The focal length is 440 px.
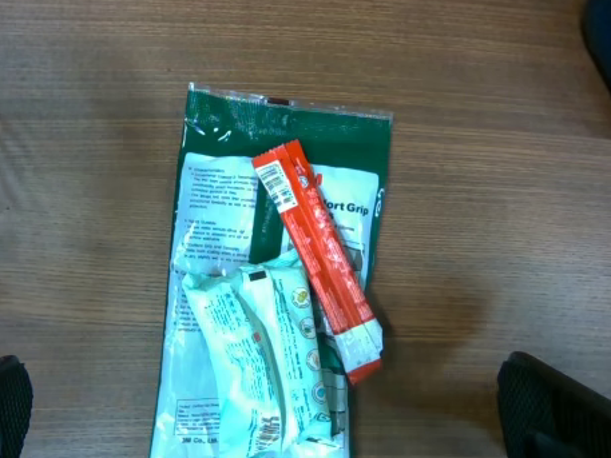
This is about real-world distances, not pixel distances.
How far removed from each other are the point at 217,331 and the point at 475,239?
192mm

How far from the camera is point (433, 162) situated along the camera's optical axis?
315mm

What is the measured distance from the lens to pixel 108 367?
0.28m

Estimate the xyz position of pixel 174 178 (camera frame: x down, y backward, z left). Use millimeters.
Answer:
(-35, -289, 89)

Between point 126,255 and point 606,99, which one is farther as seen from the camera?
point 606,99

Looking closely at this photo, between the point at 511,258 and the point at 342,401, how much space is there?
15.8 centimetres

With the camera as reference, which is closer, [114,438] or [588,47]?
[114,438]

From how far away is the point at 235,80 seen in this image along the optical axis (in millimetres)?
297

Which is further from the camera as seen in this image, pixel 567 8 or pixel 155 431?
pixel 567 8

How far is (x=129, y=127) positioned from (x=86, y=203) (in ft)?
0.19

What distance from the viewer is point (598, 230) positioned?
1.087 ft

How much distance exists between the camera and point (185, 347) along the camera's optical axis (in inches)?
10.52

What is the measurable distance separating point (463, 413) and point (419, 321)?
7.2 cm

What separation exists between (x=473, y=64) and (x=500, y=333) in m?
0.19

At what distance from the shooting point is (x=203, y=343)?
0.27 m

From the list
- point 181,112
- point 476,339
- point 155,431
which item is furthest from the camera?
point 476,339

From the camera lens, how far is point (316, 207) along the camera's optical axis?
27.3 centimetres

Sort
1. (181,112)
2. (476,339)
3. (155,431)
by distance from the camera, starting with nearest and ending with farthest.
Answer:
(155,431) < (181,112) < (476,339)

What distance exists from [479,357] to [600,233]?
12.9 cm

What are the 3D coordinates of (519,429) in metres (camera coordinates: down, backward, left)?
(0.041, -0.092, -0.044)

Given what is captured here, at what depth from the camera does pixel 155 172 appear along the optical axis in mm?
288

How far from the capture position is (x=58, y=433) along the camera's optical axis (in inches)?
10.78

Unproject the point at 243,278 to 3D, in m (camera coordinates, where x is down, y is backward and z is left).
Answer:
(0.029, -0.258, 0.037)
